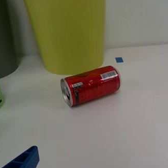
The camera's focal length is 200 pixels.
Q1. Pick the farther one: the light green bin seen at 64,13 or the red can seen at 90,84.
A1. the light green bin

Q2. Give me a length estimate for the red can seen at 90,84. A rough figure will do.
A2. roughly 113 millimetres

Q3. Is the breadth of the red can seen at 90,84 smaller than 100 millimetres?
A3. yep

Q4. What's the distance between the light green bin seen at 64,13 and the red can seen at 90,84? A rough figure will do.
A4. roughly 169 millimetres

